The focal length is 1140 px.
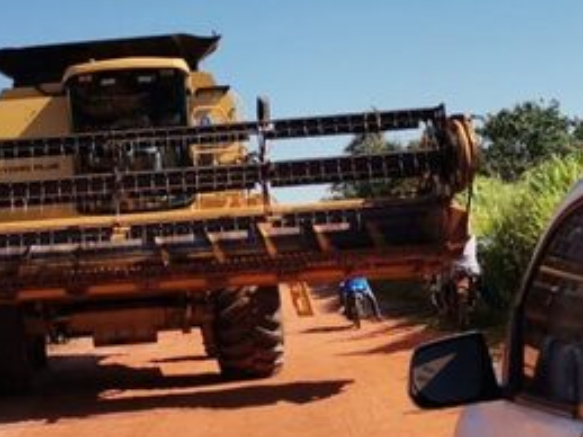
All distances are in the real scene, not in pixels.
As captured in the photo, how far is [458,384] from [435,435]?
585cm

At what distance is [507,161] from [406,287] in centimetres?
2223

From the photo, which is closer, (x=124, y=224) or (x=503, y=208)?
(x=124, y=224)

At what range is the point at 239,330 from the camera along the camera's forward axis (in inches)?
492

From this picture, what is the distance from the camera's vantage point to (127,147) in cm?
1224

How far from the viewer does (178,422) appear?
10535mm

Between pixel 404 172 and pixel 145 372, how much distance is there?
581 centimetres

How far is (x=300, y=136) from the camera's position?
1166cm

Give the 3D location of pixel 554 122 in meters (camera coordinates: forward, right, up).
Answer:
(50.41, 11.41, 4.15)

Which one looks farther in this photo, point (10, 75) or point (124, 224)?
point (10, 75)

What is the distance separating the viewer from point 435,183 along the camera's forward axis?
38.2 ft

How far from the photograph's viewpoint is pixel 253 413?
10.8 m

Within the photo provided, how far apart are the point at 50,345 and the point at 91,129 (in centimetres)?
1104

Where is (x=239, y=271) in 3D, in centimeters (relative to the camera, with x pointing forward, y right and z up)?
(1115, -51, -52)

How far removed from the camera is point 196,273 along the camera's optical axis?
1110cm

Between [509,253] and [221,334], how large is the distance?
6.47 meters

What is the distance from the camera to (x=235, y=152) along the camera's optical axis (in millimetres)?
13403

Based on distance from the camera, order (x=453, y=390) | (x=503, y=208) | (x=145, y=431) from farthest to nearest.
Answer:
(x=503, y=208) > (x=145, y=431) > (x=453, y=390)

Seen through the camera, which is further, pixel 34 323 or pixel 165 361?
pixel 165 361

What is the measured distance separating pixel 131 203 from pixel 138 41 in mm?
2996

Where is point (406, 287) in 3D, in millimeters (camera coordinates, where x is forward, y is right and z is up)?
(28616, 2840, -1706)

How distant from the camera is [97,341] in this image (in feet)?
42.0

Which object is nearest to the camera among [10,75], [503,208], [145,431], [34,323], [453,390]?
[453,390]
